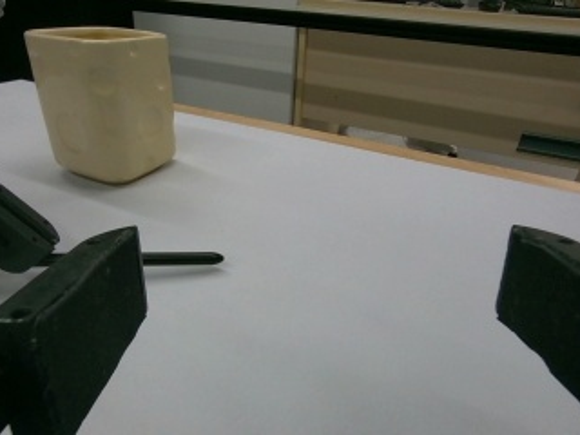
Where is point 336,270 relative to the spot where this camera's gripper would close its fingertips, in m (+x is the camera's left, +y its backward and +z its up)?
(-0.020, -0.125, -0.026)

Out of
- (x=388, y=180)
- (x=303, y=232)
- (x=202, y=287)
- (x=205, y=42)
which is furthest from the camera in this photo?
(x=205, y=42)

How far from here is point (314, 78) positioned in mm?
1469

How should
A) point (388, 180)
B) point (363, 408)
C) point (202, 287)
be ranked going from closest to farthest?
point (363, 408), point (202, 287), point (388, 180)

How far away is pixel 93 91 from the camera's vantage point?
273 mm

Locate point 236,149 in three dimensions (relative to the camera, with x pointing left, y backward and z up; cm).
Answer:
(5.5, -40.5, 7.0)

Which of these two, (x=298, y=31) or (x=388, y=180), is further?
(x=298, y=31)

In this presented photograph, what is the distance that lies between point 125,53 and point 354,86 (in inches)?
49.31

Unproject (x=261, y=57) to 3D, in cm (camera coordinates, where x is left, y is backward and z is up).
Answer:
(10.6, -149.0, 60.8)

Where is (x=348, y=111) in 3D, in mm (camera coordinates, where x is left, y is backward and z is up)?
(-221, -1480, 398)

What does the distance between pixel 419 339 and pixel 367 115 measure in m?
1.357

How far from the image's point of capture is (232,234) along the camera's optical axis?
10.45 inches

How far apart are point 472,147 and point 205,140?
1.186m

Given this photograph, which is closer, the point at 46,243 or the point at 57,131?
the point at 46,243

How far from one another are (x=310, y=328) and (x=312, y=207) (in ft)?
0.415

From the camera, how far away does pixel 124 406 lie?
0.153m

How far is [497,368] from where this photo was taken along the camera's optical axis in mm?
179

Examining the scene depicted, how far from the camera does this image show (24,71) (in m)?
1.345

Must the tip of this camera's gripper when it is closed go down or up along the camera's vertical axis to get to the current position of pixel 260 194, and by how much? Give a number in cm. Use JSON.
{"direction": "up", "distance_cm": 2.5}

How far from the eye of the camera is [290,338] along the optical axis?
189mm

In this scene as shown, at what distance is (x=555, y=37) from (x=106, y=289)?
1.076 metres

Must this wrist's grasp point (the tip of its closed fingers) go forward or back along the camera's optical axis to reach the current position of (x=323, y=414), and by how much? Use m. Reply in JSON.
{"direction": "forward", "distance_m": 0.043}

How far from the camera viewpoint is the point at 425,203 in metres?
0.321

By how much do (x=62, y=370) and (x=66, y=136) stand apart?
291 mm

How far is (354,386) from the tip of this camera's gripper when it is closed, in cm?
8.7

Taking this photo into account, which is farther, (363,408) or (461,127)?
(461,127)

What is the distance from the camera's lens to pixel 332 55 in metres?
1.401
